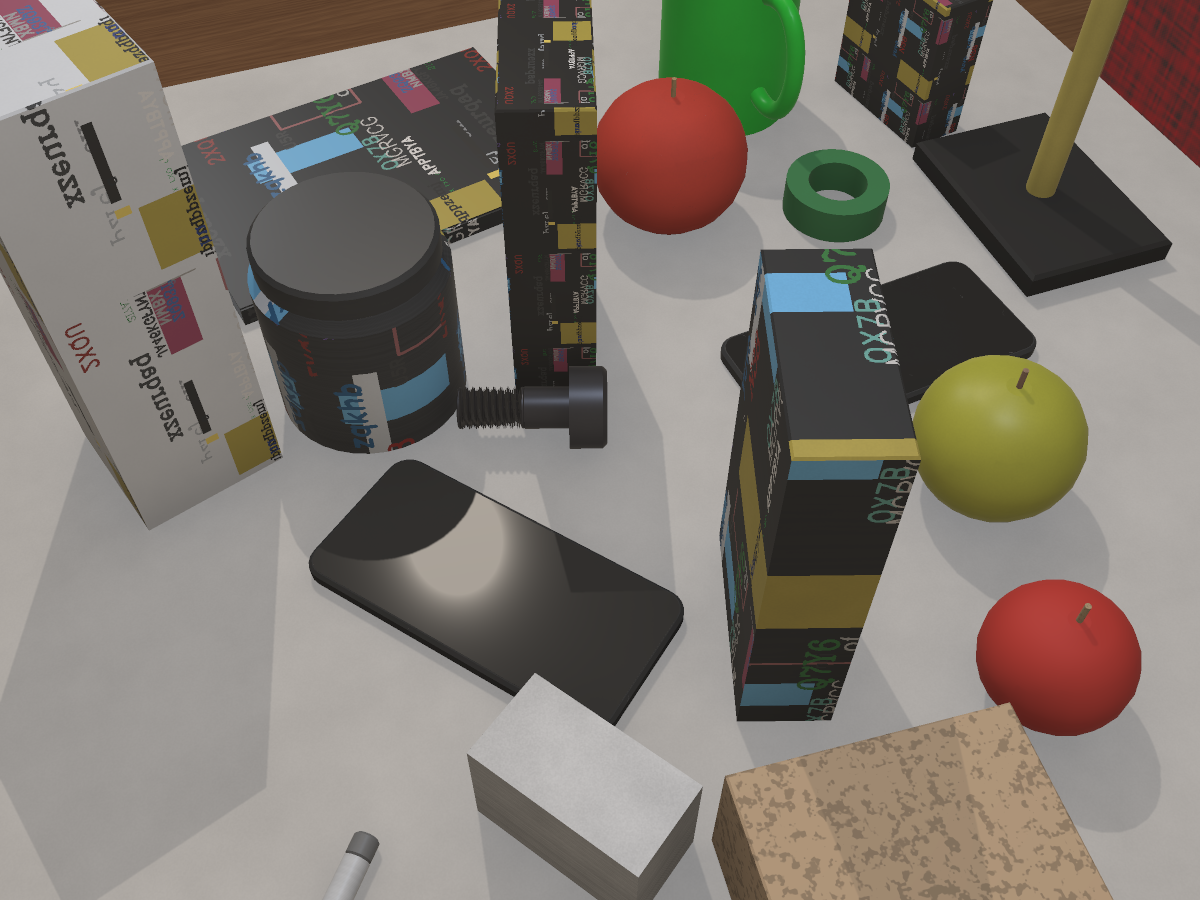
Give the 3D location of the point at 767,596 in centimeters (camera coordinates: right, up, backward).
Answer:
(5.6, -4.9, -40.2)

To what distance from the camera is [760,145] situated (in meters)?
0.70

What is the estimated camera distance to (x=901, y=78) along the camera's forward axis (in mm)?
686

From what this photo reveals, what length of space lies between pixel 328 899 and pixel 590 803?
10.2 cm

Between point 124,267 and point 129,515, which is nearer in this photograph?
point 124,267

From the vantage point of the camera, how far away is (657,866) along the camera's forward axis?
407mm

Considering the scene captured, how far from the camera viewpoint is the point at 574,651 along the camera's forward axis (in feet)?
1.60

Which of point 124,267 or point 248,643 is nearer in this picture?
point 124,267

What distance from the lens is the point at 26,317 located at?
0.49m

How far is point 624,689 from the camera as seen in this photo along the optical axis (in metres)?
0.48

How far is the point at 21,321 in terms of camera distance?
612 millimetres

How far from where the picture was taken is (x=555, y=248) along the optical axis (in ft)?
1.65

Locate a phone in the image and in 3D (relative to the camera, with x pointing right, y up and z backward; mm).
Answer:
(497,590), at (-43, -59, -504)

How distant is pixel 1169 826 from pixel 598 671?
22.2cm

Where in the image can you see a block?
(583, 794)

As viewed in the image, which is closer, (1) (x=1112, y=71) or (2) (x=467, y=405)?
(2) (x=467, y=405)

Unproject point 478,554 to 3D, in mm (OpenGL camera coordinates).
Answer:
(-52, -45, -515)

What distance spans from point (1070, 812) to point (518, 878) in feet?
0.68

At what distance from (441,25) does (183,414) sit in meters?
2.04
